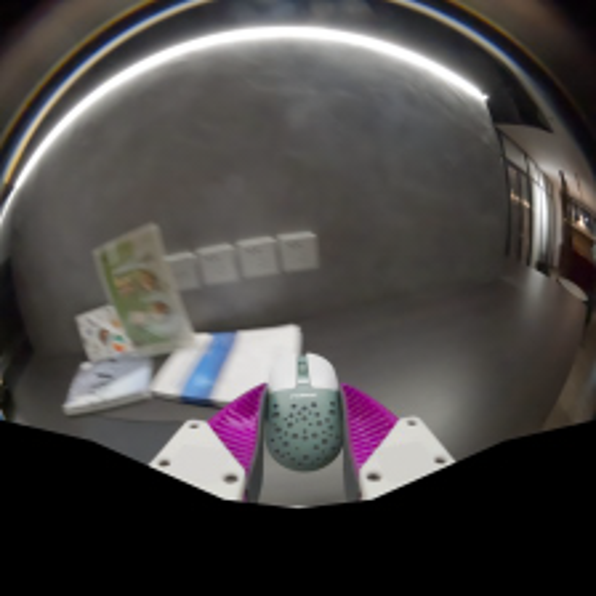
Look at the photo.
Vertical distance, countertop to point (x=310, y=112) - 55.3 centimetres
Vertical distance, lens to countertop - 32.5 centimetres
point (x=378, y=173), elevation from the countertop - 38.4 centimetres
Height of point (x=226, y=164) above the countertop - 43.0 centimetres
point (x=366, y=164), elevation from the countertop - 40.9 centimetres
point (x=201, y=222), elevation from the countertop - 29.9 centimetres
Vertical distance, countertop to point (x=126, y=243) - 30.1 centimetres
